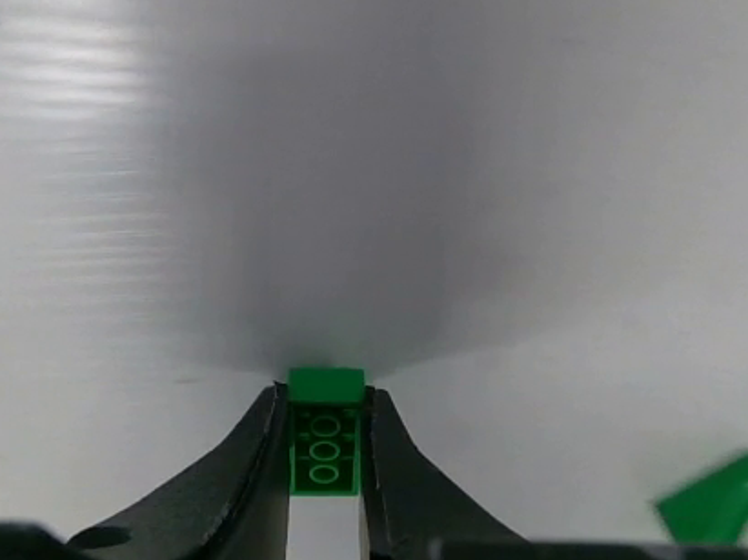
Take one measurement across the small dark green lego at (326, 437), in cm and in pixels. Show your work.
Real size ≈ 2.9 cm
Edge pixels: (326, 370), (326, 495)
Size in pixels = 495 − 370 = 125 px
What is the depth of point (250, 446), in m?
0.107
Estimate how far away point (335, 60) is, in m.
0.114
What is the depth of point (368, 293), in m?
0.144
